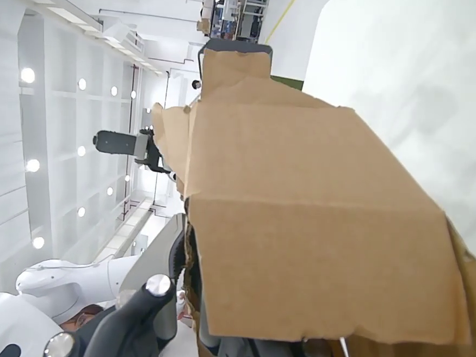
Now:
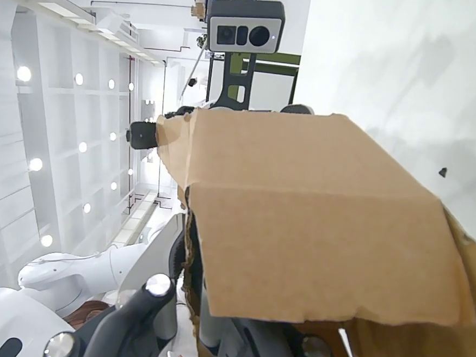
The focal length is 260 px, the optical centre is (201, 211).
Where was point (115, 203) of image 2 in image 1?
[110, 209]
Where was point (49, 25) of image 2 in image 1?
[56, 29]
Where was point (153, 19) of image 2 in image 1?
[159, 31]
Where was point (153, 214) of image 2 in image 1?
[147, 221]
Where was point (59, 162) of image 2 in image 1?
[56, 165]
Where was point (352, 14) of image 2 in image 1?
[354, 52]
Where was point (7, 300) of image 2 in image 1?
[6, 305]
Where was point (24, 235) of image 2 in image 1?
[16, 236]
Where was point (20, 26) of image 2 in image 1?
[27, 28]
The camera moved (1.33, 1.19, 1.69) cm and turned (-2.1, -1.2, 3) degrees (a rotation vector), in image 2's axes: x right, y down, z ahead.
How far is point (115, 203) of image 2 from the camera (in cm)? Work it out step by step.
Same point in image 1: (110, 209)
Lens distortion: small
With the camera's turn undone = (110, 209) rotated by (2.1, 1.2, -3) degrees = (116, 204)
Parallax in x = 116 - 115 = 1 px, too small to triangulate
Depth ~ 652.4 cm
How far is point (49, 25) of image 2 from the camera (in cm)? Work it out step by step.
Same point in image 1: (56, 29)
Lens distortion: too large to triangulate
Depth ~ 418.7 cm
